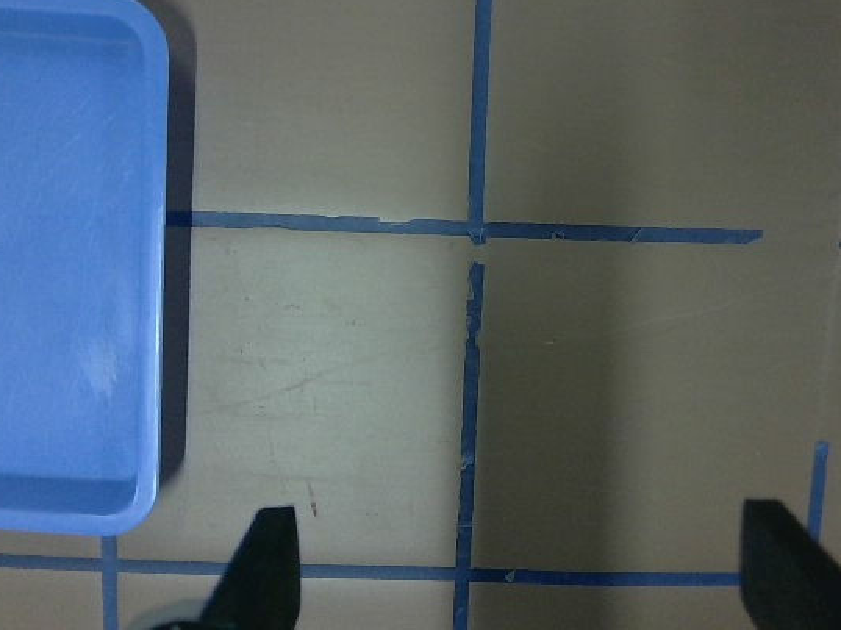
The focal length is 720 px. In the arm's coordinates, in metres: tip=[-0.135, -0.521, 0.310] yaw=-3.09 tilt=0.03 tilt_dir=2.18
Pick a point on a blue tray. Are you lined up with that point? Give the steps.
Blue tray: at (58, 68)
Spot straight below the gripper: (470, 284)
Error right in the picture ≈ -0.252 m
Error up in the picture ≈ 0.140 m
Picture right, in the arm's axes = (cos(yaw), sin(yaw)) = (cos(-3.09), sin(-3.09)) = (-0.999, -0.052)
Picture up, in the arm's axes = (-sin(yaw), cos(yaw)) = (0.052, -0.999)
Move = error right · picture right + error up · picture up = -0.252 · (-0.999, -0.052) + 0.140 · (0.052, -0.999) = (0.259, -0.127) m
Target = tip + move = (-0.135, -0.521) + (0.259, -0.127) = (0.124, -0.648) m
Distance to move = √(0.259² + (-0.127)²) = 0.288 m
Lined up (within 0.02 m)? 0.288 ≥ 0.02, so no
